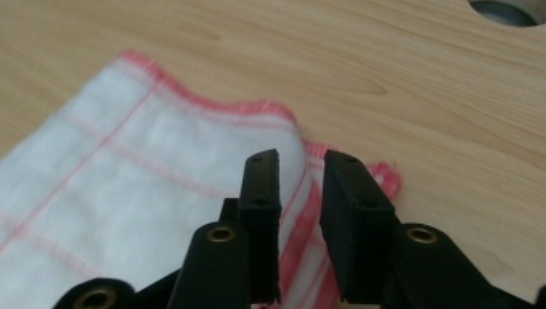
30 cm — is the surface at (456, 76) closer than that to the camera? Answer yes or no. yes
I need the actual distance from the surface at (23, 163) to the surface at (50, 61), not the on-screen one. 7.1 cm
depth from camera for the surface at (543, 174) 14.8 cm
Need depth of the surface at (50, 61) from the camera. 19.7 cm
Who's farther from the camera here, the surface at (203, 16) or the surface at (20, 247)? the surface at (203, 16)
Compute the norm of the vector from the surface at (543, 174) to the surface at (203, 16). 19.3 cm
